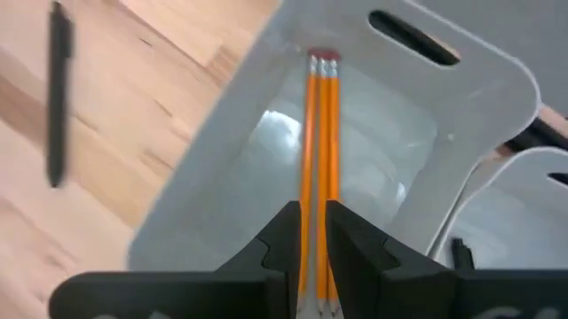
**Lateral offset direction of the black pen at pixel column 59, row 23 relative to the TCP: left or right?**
left

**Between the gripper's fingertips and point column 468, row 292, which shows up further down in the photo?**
point column 468, row 292

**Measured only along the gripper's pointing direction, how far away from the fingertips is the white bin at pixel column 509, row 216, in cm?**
approx. 8.5 centimetres

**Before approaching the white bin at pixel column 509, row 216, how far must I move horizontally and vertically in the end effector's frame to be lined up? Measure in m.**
0.154 metres right; 0.056 metres down

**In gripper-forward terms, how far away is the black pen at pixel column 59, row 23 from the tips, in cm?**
approx. 15.1 centimetres

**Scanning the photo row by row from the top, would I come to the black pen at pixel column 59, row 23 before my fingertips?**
yes

